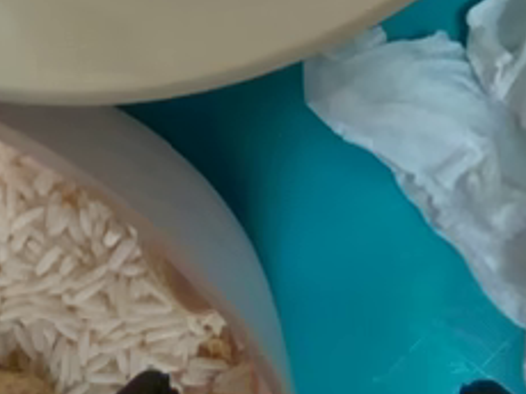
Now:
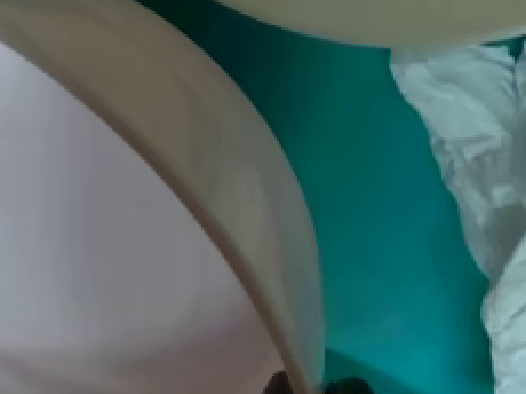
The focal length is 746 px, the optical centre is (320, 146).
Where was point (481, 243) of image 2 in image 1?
[503, 290]
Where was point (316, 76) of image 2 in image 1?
[234, 142]
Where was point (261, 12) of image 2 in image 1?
[32, 96]
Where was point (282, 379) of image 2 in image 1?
on the gripper
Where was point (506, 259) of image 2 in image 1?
out of view
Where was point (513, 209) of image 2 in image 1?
out of view
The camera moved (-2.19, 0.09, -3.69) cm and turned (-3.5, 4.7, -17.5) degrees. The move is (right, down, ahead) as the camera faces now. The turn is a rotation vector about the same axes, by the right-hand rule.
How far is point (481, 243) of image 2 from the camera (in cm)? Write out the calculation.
In image 1: (503, 290)
Lens distortion: small
Corrected for the turn = (503, 290) rotated by (3.5, -4.7, 17.5) degrees = (395, 280)
Shift in x = 395 − 481 = -86 px
Pixels from centre = 395 − 320 = 75 px
Depth = (focal length × move right − pixels from centre × move ahead) / shift = (746 × (-2.19) − 75 × (-3.69)) / (-86) = (-1633.74 − (-276.75)) / (-86) = -1356.99 / (-86) = 15.8 cm
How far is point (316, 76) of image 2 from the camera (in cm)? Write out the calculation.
In image 1: (234, 142)
Lens distortion: small
Corrected for the turn = (234, 142) rotated by (3.5, -4.7, 17.5) degrees = (184, 61)
Shift in x = 184 − 316 = -132 px
Pixels from centre = 184 − 320 = -136 px
Depth = (focal length × move right − pixels from centre × move ahead) / shift = (746 × (-2.19) − (-136) × (-3.69)) / (-132) = (-1633.74 − 501.84) / (-132) = -2135.58 / (-132) = 16.2 cm
